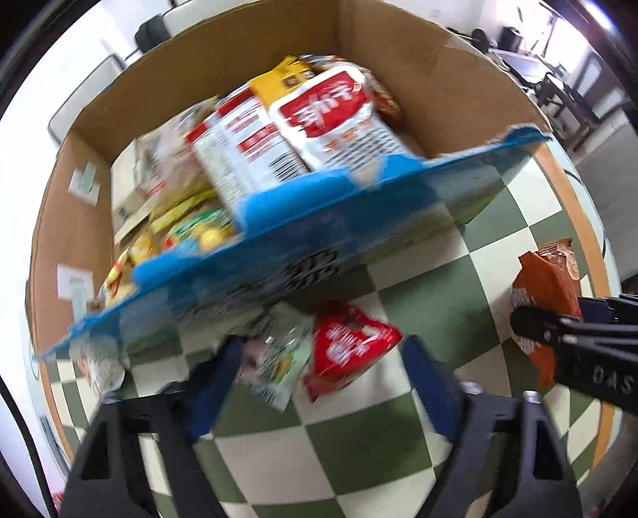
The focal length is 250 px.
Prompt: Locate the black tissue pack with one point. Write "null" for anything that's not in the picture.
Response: null

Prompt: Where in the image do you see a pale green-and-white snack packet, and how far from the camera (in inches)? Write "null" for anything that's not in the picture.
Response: (279, 359), 7 inches

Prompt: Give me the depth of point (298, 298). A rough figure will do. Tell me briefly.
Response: 7 inches, roughly.

